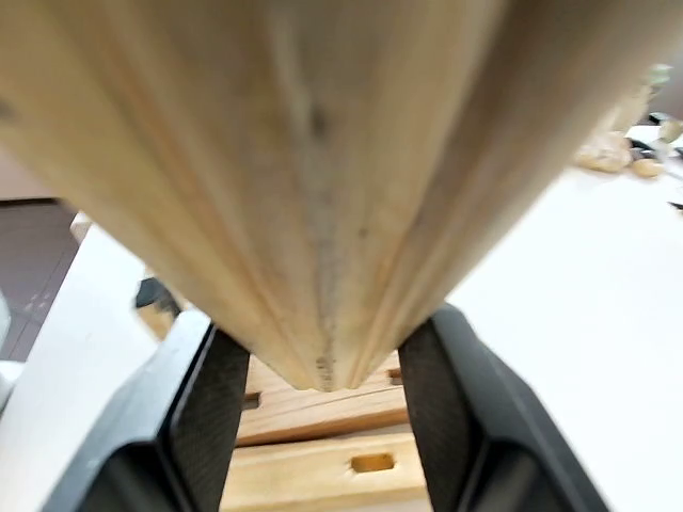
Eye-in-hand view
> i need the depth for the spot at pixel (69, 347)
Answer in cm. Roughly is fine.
About 28 cm
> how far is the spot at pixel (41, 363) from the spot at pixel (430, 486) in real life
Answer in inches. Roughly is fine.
About 13 in
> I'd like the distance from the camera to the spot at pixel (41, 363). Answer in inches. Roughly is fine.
About 10 in
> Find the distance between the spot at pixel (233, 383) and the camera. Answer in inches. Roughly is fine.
About 3 in
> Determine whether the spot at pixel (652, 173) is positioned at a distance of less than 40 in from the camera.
Yes
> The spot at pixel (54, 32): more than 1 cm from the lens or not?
Yes
